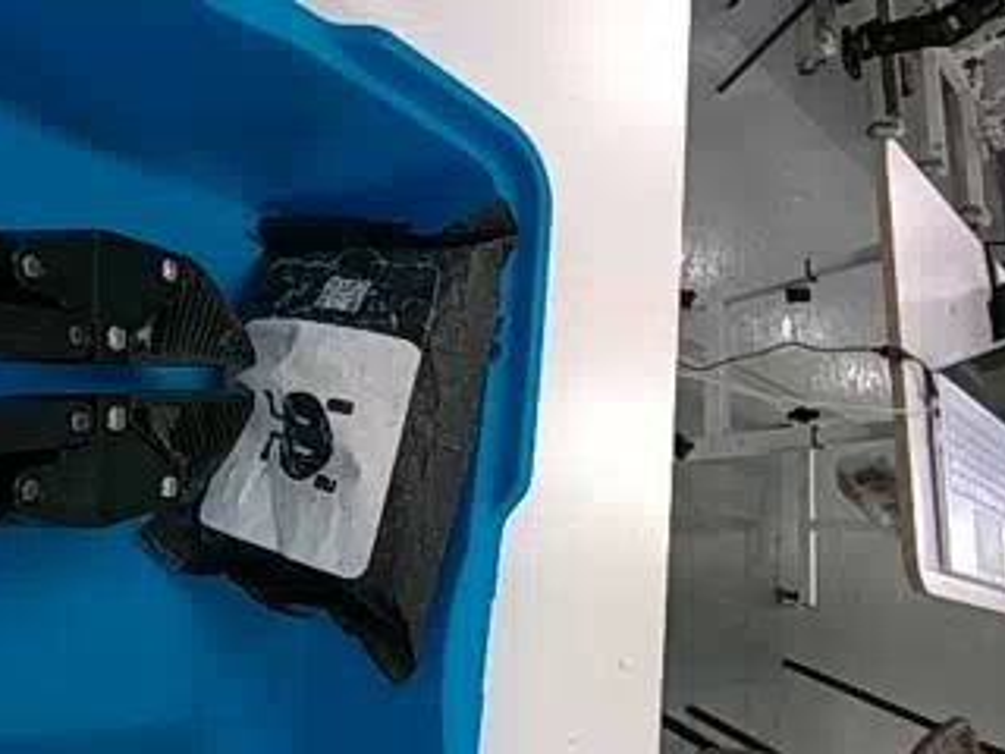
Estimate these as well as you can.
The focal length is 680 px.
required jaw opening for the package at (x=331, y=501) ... 6.4 centimeters
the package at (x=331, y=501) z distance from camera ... 17.7 centimeters
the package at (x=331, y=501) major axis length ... 11.4 centimeters
